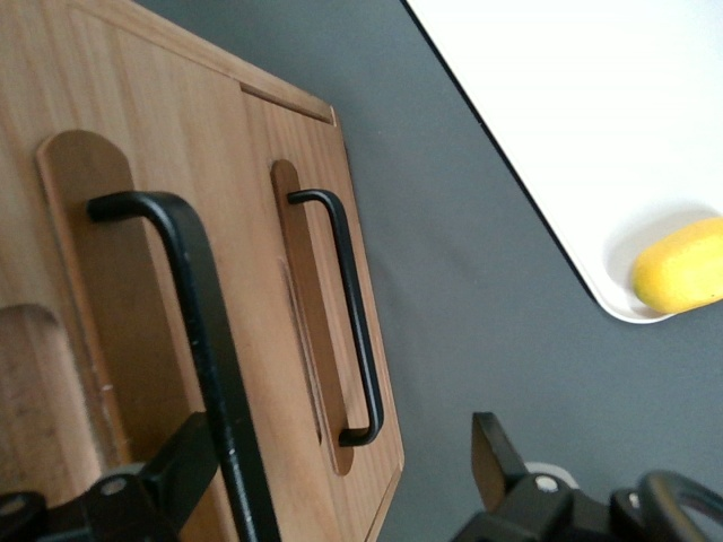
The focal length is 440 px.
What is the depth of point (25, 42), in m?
0.121
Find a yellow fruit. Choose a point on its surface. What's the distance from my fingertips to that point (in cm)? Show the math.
Where the fingertips would meet: pixel (339, 420), depth ≈ 15.5 cm
Yellow fruit: pixel (676, 271), depth ≈ 28.6 cm
Ahead = object depth - fingertip depth = 28.6 - 15.5 = 13.1 cm
Right of the fingertips ≈ 21.5 cm
Down from the fingertips ≈ -5.3 cm
Straight-line distance = sqrt(ahead^2 + right^2 + down^2) = sqrt(13.1^2 + 21.5^2 + (-5.3)^2) = 25.7 cm
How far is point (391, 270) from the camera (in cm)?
39.6
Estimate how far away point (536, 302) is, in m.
0.361
